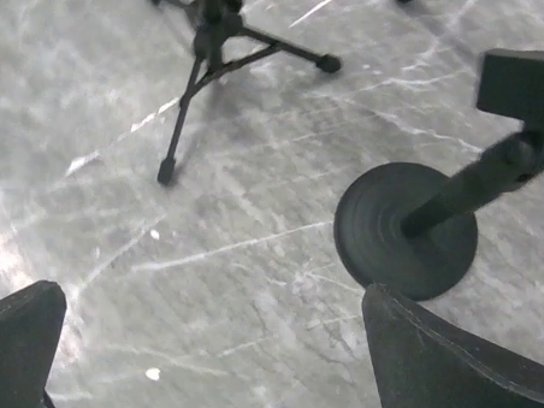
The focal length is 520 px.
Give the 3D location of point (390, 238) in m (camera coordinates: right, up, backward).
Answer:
(0.089, -0.027, -0.403)

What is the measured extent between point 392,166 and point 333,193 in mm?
50

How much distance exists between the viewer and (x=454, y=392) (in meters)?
0.089

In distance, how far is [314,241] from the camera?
1.360 ft

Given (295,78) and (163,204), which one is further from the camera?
(295,78)

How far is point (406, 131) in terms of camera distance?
443 mm

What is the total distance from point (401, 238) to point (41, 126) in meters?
0.304

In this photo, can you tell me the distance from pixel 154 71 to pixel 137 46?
0.094ft

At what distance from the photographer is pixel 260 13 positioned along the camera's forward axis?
463 millimetres

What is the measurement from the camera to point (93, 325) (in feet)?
1.265

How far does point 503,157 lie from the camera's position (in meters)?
0.249

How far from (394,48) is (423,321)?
0.392m

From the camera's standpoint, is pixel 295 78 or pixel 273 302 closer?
pixel 273 302

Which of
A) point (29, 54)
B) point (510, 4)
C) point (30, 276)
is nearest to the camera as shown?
point (30, 276)

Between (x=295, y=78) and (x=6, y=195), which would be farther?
(x=295, y=78)

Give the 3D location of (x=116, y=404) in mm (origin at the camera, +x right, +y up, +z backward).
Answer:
(-116, -149, -372)

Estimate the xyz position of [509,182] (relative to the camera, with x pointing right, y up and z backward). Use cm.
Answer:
(11.1, 1.0, -25.5)

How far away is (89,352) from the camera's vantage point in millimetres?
380

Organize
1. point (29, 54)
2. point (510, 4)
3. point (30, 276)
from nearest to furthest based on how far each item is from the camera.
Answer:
point (30, 276)
point (29, 54)
point (510, 4)

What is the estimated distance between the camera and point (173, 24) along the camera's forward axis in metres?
0.456

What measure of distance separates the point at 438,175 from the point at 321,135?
0.318 feet

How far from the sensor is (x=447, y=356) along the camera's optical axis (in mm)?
93

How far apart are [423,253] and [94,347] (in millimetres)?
258
